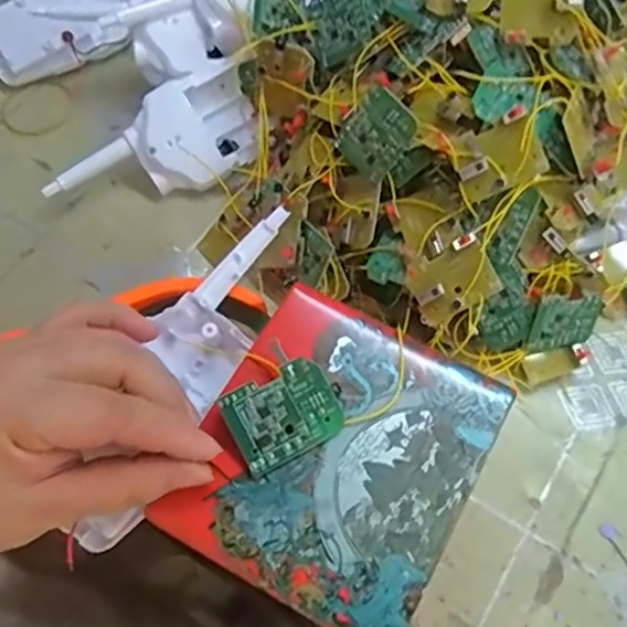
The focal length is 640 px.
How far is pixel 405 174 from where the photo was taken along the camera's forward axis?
352 mm

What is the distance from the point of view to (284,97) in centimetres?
37.6

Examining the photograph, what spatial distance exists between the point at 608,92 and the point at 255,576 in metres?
0.30

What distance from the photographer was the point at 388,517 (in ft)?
0.78

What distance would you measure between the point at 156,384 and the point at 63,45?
0.31 m

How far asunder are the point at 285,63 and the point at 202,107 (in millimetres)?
75

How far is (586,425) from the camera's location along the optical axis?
345mm

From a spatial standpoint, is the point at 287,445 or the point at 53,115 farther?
the point at 53,115

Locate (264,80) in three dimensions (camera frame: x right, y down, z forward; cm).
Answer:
(-2.7, -13.2, 37.3)

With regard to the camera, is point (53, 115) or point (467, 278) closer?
point (467, 278)

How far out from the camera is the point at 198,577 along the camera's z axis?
45.2 cm

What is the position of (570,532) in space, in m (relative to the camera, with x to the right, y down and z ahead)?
(0.134, 0.114, 0.320)

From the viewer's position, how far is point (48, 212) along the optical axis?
1.347ft

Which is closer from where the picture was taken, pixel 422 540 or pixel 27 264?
pixel 422 540

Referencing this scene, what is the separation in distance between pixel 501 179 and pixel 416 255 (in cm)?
5.7

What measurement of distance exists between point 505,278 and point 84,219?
0.26 m

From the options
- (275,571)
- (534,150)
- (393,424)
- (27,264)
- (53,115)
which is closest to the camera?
(275,571)

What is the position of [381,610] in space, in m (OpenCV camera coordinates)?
(0.025, 0.107, 0.222)

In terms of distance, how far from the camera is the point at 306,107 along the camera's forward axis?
1.230 feet

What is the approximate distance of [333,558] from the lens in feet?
0.76

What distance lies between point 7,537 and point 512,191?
270 millimetres

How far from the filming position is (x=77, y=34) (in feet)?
1.45

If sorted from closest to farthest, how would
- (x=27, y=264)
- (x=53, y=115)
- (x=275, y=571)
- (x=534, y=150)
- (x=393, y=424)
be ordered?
1. (x=275, y=571)
2. (x=393, y=424)
3. (x=534, y=150)
4. (x=27, y=264)
5. (x=53, y=115)
